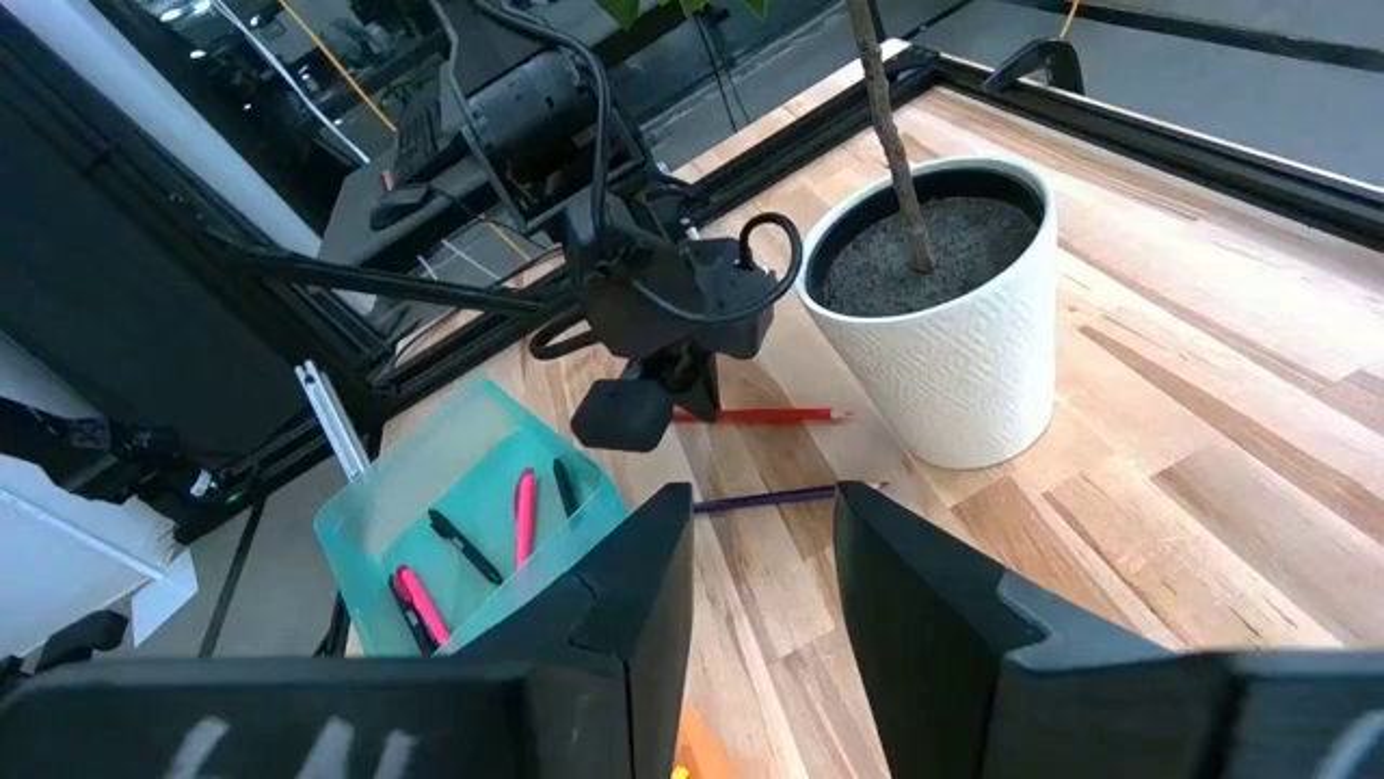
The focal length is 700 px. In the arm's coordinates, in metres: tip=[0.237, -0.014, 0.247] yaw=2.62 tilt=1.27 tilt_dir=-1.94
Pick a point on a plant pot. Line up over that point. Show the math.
Plant pot: pixel (950, 314)
Where the gripper would land: below the picture
Error right in the picture ≈ 0.049 m
Error up in the picture ≈ 0.190 m
Picture right, in the arm's axes = (cos(yaw), sin(yaw)) = (cos(2.62), sin(2.62)) = (-0.867, 0.498)
Picture up, in the arm's axes = (-sin(yaw), cos(yaw)) = (-0.498, -0.867)
Move = error right × picture right + error up × picture up = 0.049 × (-0.867, 0.498) + 0.190 × (-0.498, -0.867) = (-0.137, -0.140) m
Goal = tip + move = (0.237, -0.014) + (-0.137, -0.140) = (0.100, -0.154) m
Length of the move = √((-0.137)² + (-0.140)²) = 0.196 m
Lined up before moving (within 0.02 m)? 0.196 ≥ 0.02, so no
